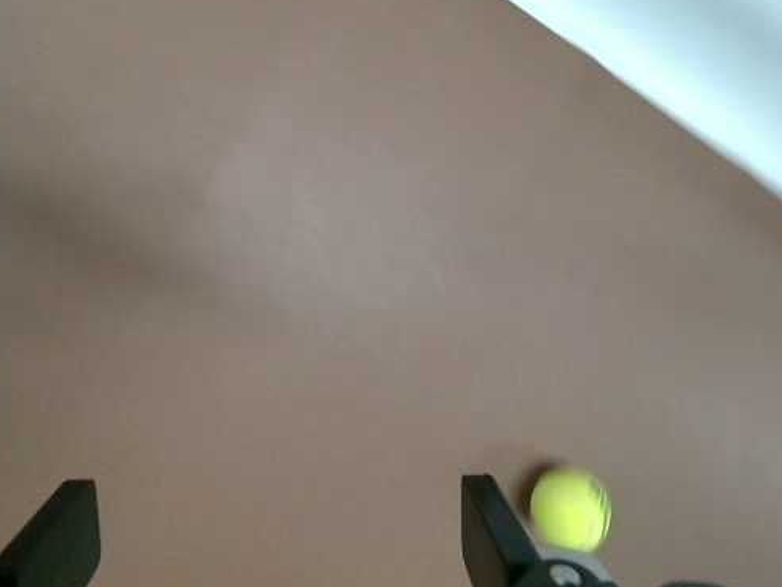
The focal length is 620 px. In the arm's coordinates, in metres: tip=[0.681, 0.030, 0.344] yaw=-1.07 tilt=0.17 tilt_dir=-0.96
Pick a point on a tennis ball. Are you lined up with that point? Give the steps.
Tennis ball: at (570, 506)
Spot straight below the gripper: (231, 294)
Offset right in the picture ≈ 0.279 m
Offset up in the picture ≈ -0.186 m
Picture right, in the arm's axes = (cos(yaw), sin(yaw)) = (cos(-1.07), sin(-1.07)) = (0.480, -0.877)
Picture up, in the arm's axes = (-sin(yaw), cos(yaw)) = (0.877, 0.480)
Move = offset right · picture right + offset up · picture up = 0.279 · (0.480, -0.877) + (-0.186) · (0.877, 0.480) = (-0.029, -0.334) m
Goal = tip + move = (0.681, 0.030) + (-0.029, -0.334) = (0.652, -0.304) m
Distance to move = √((-0.029)² + (-0.334)²) = 0.335 m
Lined up (within 0.02 m)? 0.335 ≥ 0.02, so no
